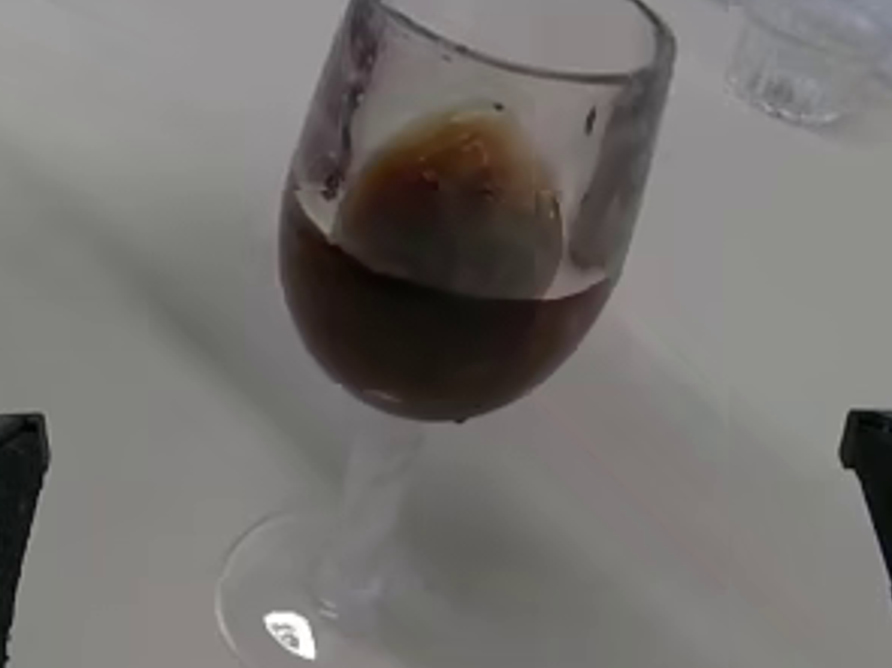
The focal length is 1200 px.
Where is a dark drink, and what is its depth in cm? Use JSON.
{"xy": [439, 309], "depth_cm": 21.5}
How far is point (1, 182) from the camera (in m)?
0.449
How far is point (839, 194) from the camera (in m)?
0.568
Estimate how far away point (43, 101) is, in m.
0.498
